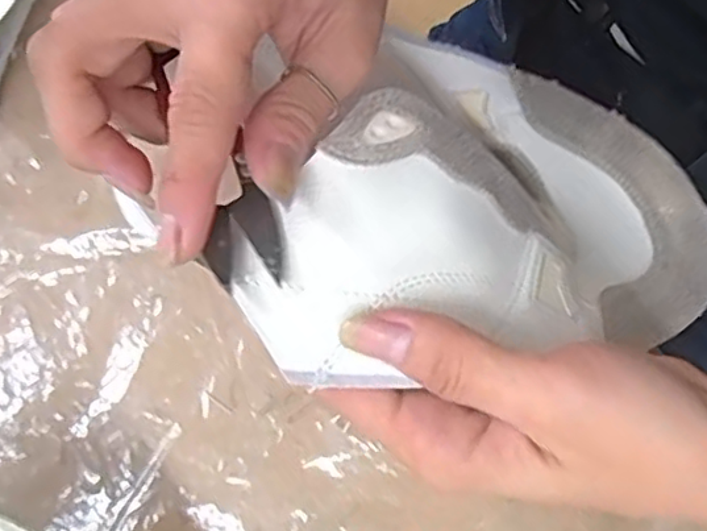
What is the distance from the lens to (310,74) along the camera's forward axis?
8.89 inches

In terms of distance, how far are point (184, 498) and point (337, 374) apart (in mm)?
124

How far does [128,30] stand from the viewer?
0.21 metres

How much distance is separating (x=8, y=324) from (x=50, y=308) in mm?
18

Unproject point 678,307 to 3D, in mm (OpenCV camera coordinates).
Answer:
(119, 15, 274)

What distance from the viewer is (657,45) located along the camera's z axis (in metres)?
0.35

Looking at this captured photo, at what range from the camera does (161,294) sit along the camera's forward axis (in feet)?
1.06

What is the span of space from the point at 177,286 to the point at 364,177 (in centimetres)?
12.8

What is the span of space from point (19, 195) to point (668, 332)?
273 mm

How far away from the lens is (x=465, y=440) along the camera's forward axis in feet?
0.68

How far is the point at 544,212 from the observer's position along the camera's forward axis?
0.28 m

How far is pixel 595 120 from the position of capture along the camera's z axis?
1.040 feet

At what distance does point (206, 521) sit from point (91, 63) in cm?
17.7

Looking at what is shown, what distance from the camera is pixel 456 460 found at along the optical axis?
0.676ft

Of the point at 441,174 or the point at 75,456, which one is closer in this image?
the point at 441,174

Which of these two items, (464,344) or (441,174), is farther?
(441,174)

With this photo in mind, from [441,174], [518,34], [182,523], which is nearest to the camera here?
[441,174]

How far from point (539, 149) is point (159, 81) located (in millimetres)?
164

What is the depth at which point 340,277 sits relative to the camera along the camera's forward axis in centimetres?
21.7

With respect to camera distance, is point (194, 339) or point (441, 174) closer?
point (441, 174)

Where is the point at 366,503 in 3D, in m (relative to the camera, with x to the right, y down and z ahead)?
(0.006, 0.091, 0.300)

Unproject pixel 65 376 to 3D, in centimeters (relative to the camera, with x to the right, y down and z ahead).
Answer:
(-11.7, 4.4, 32.0)

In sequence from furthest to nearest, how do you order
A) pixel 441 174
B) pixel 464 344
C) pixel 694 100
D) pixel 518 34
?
pixel 518 34 → pixel 694 100 → pixel 441 174 → pixel 464 344
